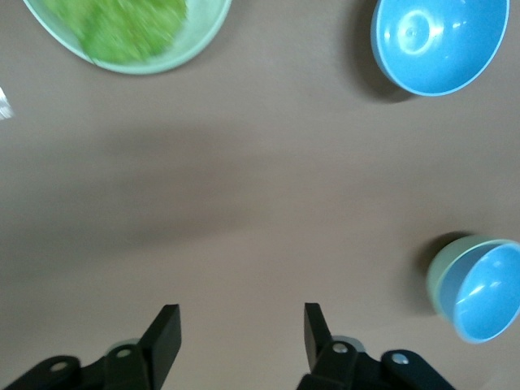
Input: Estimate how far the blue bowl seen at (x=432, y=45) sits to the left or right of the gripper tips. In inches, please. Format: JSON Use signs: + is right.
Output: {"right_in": 7.7}
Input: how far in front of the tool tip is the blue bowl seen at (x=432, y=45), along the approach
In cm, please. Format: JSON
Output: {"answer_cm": 19.8}
